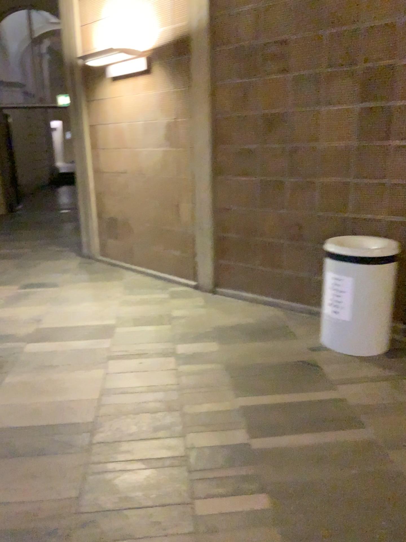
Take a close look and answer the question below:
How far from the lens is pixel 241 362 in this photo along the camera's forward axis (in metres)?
2.99

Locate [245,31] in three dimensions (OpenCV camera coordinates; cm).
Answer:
(33, -180, 349)

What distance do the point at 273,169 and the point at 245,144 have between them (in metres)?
0.33

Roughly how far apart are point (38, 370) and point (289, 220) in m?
2.15

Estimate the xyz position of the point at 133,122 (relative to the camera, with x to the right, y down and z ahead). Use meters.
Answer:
(-0.68, -1.40, 4.45)

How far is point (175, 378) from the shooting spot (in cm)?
278

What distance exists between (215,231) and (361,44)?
1811mm

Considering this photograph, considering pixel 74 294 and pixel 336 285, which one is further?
pixel 74 294

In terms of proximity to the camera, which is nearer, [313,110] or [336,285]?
[336,285]

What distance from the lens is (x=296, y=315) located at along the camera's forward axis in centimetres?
372

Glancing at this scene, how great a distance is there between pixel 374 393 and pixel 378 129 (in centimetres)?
175

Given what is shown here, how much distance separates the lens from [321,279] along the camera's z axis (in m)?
3.42

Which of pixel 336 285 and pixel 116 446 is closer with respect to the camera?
pixel 116 446

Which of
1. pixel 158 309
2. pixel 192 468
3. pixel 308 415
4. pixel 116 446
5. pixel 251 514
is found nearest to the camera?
pixel 251 514

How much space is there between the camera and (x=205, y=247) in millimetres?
4121

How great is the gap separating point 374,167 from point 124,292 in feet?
8.24

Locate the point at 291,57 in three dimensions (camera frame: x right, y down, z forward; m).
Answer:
(0.66, -1.52, 3.31)

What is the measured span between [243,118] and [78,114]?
2.21 meters

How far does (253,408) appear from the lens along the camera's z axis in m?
2.44

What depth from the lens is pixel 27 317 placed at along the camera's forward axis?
382 cm

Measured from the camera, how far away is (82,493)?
1.85 m

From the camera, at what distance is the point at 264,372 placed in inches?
112

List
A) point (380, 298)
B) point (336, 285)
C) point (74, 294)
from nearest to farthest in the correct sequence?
point (336, 285), point (380, 298), point (74, 294)
